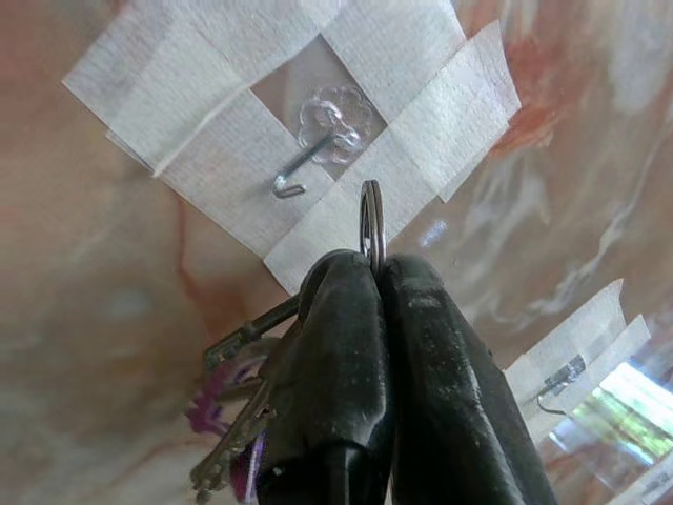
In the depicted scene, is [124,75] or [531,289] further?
[531,289]

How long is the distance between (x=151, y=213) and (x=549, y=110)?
0.435ft

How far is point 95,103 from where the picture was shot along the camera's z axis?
97mm

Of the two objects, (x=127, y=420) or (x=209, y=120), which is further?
(x=127, y=420)

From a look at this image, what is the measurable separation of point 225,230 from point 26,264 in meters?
0.050

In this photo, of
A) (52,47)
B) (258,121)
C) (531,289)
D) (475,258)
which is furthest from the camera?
(531,289)

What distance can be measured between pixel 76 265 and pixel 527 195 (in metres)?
0.154

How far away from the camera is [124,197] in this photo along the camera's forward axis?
10.9cm

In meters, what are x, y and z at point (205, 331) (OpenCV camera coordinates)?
(-0.044, 0.029, 0.142)

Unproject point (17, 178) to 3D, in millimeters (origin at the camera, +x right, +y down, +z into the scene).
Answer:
(-74, -15, 99)

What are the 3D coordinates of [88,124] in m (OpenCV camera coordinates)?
(-0.057, -0.028, 0.098)

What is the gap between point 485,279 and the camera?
0.182m

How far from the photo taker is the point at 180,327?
0.137 metres

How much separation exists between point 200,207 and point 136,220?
0.055 feet

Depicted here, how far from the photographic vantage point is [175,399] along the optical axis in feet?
0.499

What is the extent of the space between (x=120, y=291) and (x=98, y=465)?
0.080 metres

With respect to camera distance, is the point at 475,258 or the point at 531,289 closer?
the point at 475,258

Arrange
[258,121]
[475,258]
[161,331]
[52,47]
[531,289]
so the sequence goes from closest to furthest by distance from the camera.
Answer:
[52,47] → [258,121] → [161,331] → [475,258] → [531,289]

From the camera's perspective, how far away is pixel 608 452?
1.071 ft

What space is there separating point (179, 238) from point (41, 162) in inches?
1.45

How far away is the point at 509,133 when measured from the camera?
0.478 feet

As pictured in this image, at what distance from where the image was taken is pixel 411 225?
15.0 cm

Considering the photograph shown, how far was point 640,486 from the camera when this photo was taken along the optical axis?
15.16 inches
